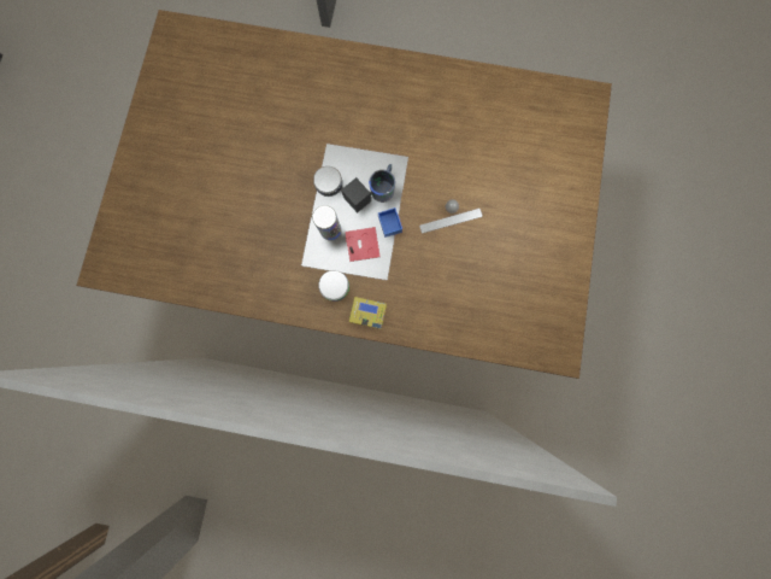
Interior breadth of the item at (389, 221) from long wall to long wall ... 4.9 cm
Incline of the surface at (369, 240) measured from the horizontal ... 3°
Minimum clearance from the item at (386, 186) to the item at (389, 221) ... 3.5 cm
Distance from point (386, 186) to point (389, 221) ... 10.9 cm
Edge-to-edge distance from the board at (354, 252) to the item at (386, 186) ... 7.8 cm
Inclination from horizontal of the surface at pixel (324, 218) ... 0°
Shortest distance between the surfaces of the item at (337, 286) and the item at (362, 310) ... 2.4 cm
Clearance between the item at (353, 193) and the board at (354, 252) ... 5.0 cm
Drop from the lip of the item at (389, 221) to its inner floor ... 3.4 cm
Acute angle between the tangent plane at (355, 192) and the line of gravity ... 89°
